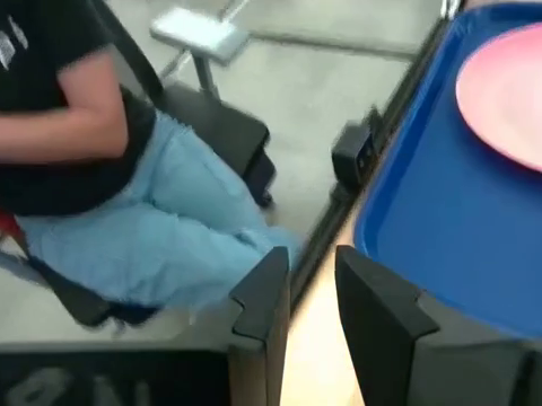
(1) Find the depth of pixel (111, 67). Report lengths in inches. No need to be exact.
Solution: about 24 inches
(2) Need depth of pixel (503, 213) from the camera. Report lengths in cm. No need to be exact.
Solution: about 34 centimeters
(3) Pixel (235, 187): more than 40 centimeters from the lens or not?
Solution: yes
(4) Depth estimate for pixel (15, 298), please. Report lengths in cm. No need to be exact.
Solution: about 147 centimeters
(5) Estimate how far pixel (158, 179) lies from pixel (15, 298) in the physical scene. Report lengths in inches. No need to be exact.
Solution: about 46 inches
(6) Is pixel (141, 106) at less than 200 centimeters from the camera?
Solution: yes
